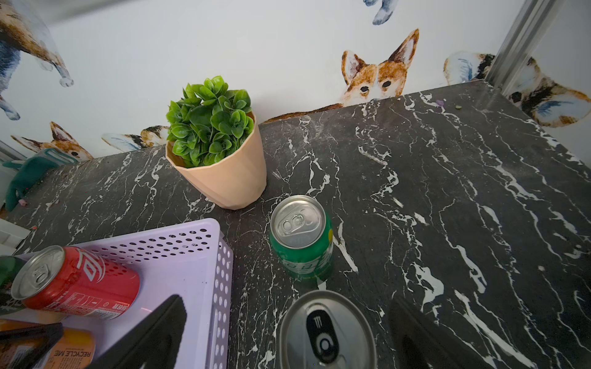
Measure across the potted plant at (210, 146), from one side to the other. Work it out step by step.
Actual span: about 13.4 cm
Edge pixels: (166, 157), (260, 134)
Span in the image = sqrt((260 - 166)^2 + (157 - 134)^2) = 97 px
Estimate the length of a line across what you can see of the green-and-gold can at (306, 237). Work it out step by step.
Actual span: about 6.0 cm
Edge pixels: (269, 237), (332, 237)
Span in the image = 332 - 269 = 63 px
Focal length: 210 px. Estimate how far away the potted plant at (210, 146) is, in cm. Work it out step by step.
Distance from the camera = focal length * actual span / span in the image = 210 * 13.4 / 97 = 29.0 cm
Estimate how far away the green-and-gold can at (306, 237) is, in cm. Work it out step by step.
Distance from the camera = focal length * actual span / span in the image = 210 * 6.0 / 63 = 20.0 cm
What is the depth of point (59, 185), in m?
0.53
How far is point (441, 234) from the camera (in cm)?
27.5
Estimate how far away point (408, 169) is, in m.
0.34
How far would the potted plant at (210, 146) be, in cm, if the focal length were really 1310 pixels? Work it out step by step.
Distance from the camera = focal length * actual span / span in the image = 1310 * 13.4 / 97 = 181.0 cm
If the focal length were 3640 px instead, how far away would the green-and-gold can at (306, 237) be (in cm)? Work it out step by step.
Distance from the camera = focal length * actual span / span in the image = 3640 * 6.0 / 63 = 346.7 cm
